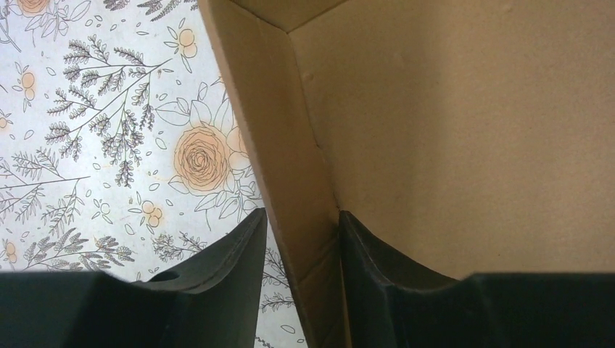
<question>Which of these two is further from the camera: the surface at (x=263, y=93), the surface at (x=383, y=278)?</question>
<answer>surface at (x=263, y=93)</answer>
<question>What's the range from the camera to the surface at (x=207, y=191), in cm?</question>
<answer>18.5</answer>
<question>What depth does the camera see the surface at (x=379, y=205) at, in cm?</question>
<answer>15.2</answer>
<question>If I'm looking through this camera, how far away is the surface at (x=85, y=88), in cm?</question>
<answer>20.8</answer>
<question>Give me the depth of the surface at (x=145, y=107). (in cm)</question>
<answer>19.5</answer>
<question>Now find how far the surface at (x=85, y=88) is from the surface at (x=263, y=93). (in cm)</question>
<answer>16.1</answer>
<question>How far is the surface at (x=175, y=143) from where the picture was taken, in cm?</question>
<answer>18.9</answer>
